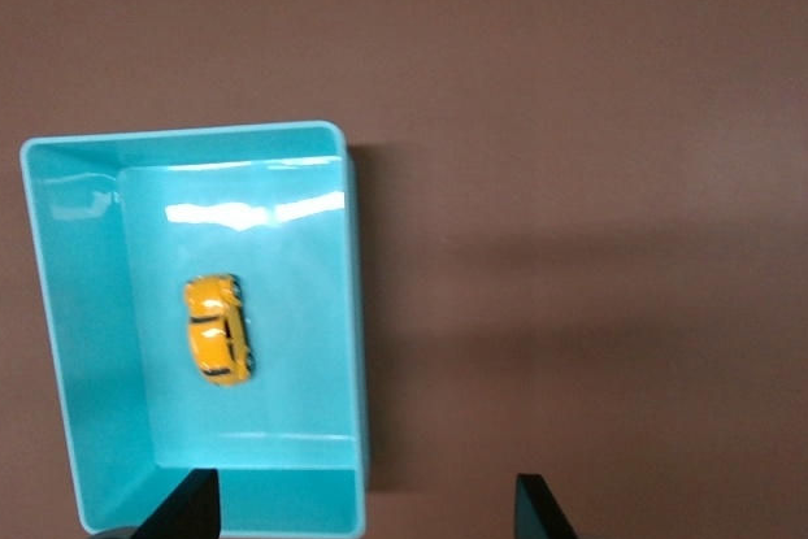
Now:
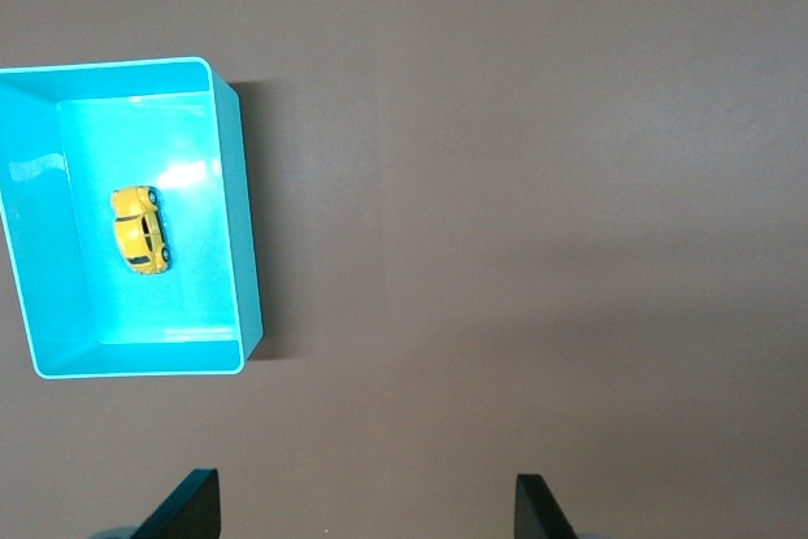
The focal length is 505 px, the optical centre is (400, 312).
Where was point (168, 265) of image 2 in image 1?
[252, 375]
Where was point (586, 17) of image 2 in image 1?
out of view
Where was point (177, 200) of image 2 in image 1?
[266, 292]
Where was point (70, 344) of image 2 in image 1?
[127, 481]
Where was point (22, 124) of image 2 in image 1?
[80, 203]
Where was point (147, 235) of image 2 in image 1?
[229, 341]
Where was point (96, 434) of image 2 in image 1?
out of view
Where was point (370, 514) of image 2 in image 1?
out of view
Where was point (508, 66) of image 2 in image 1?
[715, 125]
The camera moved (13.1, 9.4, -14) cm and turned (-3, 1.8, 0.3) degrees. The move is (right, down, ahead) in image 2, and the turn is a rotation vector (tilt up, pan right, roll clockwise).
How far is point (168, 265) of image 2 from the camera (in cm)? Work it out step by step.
Same point in image 1: (252, 375)
Lens distortion: small
Without the rotation = (252, 375) rotated by (3, -1.8, -0.3) degrees = (236, 350)
Shift in y = 350 - 265 = 85 px
Pixels from centre = 350 - 312 = 38 px
Depth = (focal length * move down - pixels from centre * move ahead) / shift = (505 * 9.4 - 38 * (-14)) / 85 = (4747 - (-532)) / 85 = 5279 / 85 = 62.1 cm
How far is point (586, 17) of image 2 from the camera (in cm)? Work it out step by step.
Same point in image 1: out of view, so can't triangulate
Depth ≈ 54.6 cm
